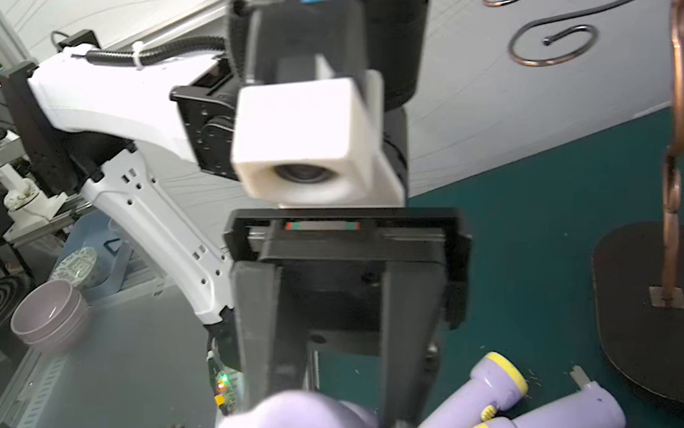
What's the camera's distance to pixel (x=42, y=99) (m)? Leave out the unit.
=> 0.327
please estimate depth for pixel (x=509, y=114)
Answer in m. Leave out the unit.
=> 0.768
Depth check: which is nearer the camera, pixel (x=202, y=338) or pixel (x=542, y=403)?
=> pixel (x=542, y=403)
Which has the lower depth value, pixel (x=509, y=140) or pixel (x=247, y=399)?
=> pixel (x=247, y=399)
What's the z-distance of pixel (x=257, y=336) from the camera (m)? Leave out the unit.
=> 0.153
